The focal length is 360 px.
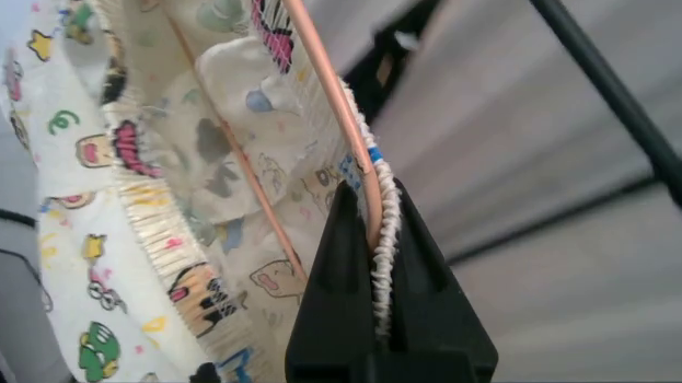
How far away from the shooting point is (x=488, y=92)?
1.060 metres

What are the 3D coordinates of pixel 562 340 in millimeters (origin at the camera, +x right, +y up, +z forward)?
(728, -493, 1161)

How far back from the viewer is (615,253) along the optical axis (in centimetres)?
99.2

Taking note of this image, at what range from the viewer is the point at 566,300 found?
111.8 centimetres

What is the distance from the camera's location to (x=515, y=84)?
100.3 cm

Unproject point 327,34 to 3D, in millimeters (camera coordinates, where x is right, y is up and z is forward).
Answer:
(-50, 591, 1325)

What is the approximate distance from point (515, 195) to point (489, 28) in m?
0.503

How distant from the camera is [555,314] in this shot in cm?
115.5

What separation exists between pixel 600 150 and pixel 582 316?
535mm

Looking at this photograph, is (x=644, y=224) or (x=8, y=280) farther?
(x=644, y=224)

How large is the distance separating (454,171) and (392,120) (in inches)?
11.73

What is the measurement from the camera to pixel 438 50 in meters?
1.097

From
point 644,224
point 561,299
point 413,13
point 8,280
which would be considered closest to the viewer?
point 413,13

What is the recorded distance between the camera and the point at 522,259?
116.9 centimetres

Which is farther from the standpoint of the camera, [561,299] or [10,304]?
[561,299]

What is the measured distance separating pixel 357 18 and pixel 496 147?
2.123 ft

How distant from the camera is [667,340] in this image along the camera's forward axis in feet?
3.218

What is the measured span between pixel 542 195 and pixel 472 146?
0.255m

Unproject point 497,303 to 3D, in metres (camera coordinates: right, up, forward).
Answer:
(0.564, -0.404, 1.275)

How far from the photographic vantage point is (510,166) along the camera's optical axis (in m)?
1.094

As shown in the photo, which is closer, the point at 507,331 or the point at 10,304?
the point at 10,304

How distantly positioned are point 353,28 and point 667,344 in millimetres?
1358

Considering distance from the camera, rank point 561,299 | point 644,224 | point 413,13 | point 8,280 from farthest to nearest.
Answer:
1. point 561,299
2. point 644,224
3. point 8,280
4. point 413,13
